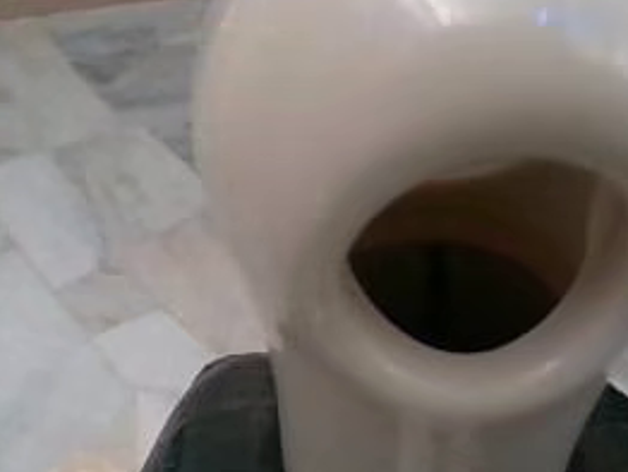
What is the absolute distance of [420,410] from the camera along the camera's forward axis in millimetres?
60

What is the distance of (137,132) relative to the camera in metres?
1.58

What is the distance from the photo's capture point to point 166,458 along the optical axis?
0.08 m

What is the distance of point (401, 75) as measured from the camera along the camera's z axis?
0.07 meters

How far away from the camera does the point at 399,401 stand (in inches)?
2.35

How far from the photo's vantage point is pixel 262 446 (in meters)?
0.07

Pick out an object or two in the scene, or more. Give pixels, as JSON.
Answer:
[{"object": "cream broom handle", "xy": [473, 238]}]

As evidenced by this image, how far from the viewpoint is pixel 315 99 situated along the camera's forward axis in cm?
6.9

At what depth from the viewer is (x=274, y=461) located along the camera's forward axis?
0.239ft
